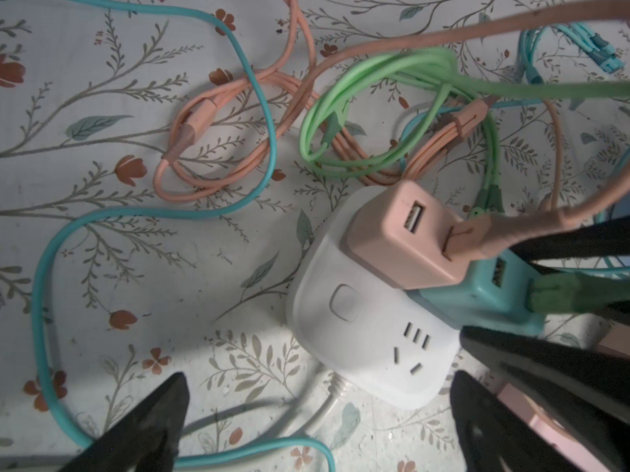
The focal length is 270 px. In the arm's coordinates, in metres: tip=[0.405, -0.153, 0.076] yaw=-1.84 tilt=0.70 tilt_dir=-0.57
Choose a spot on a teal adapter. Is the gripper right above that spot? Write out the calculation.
Teal adapter: at (484, 302)
Where the gripper would land: (288, 351)
Offset right in the image ≈ 0.067 m
Offset up in the image ≈ 0.027 m
Image right, in the arm's axes = (cos(yaw), sin(yaw)) = (cos(-1.84), sin(-1.84)) = (-0.266, -0.964)
Image up, in the arm's axes = (-sin(yaw), cos(yaw)) = (0.964, -0.266)
Move = offset right × image right + offset up × image up = 0.067 × (-0.266, -0.964) + 0.027 × (0.964, -0.266) = (0.008, -0.072) m
Target = tip + move = (0.405, -0.153) + (0.008, -0.072) = (0.413, -0.225) m
Length of the move = √(0.008² + (-0.072)²) = 0.072 m
Lined up (within 0.02 m)? 0.072 ≥ 0.02, so no
